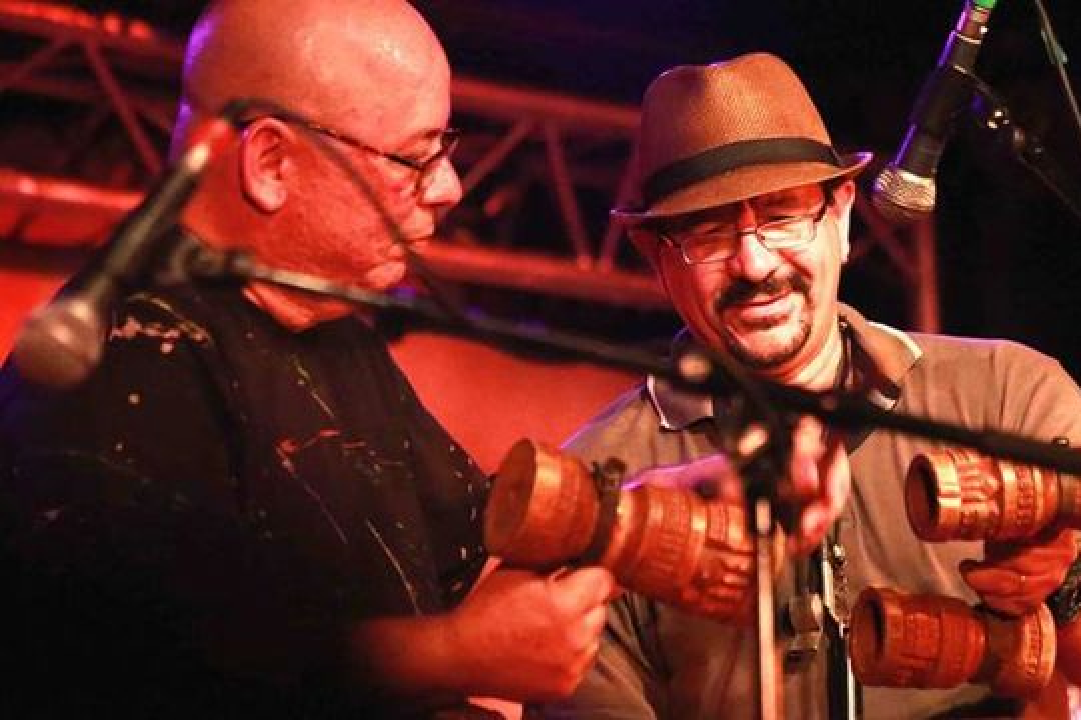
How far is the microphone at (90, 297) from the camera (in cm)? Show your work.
Opposite edges: (241, 105), (7, 366)
Actual span parallel to the image plane ≈ 38.6 cm
Span in pixels = √((241 - 7)² + (366 - 105)²) = 351 px
Focal length ≈ 1830 px
Depth = focal length · actual span / span in pixels = 1830 · 38.6 / 351 = 201.2 cm
